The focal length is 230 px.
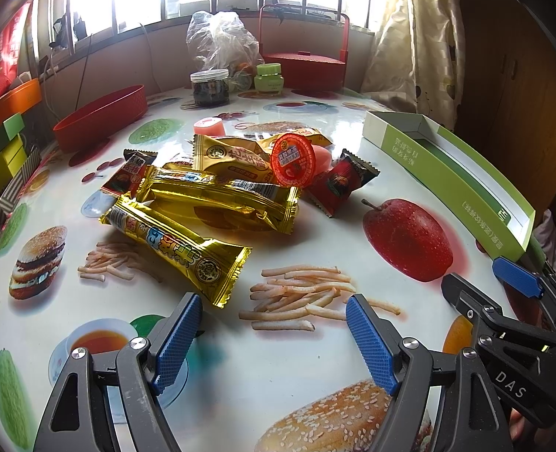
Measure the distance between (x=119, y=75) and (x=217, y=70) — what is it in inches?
13.31

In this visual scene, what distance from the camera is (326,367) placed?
97 millimetres

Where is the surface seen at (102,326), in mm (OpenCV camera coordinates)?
(-110, 61, 100)

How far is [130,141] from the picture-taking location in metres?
0.263

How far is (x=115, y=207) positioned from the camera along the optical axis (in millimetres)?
139

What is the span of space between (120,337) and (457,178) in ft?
0.972

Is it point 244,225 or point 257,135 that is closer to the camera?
point 244,225

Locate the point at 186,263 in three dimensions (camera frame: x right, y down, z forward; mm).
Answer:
(-50, 20, 115)

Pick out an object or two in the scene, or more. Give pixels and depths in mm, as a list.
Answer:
- glossy table (274,363): 98 mm

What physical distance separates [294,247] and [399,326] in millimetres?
84

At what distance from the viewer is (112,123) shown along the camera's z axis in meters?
0.284

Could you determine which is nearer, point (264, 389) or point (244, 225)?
point (264, 389)

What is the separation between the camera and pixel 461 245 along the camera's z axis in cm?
15.5

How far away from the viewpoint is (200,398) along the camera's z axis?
0.082 meters

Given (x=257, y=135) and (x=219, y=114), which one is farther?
(x=219, y=114)

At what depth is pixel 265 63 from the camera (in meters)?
0.439

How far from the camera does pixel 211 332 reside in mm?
108

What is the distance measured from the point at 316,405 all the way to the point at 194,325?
7.2 cm
